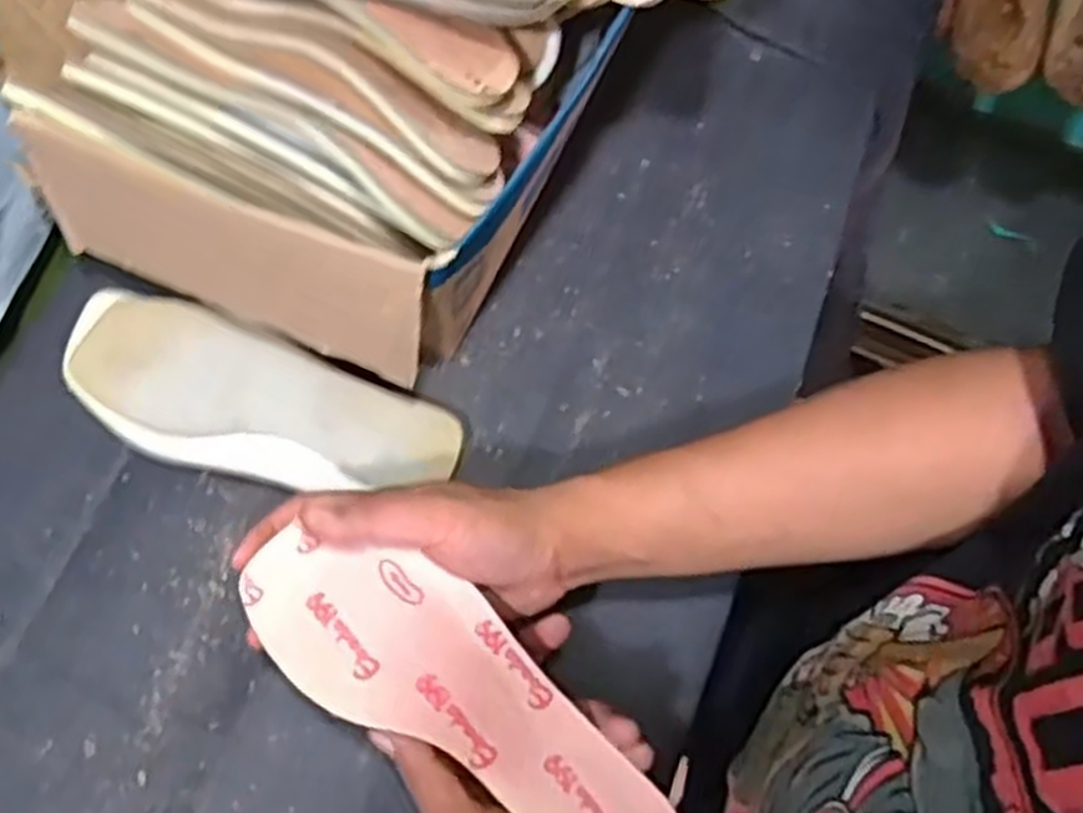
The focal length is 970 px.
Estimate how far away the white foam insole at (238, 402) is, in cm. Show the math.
Edges: (75, 327), (448, 480)
Physical size ≈ 24.6 cm
Size in pixels = √((448 − 75)² + (480 − 327)²) = 403 px
Depth = focal length × physical size / size in pixels = 970 × 24.6 / 403 = 59.2 cm
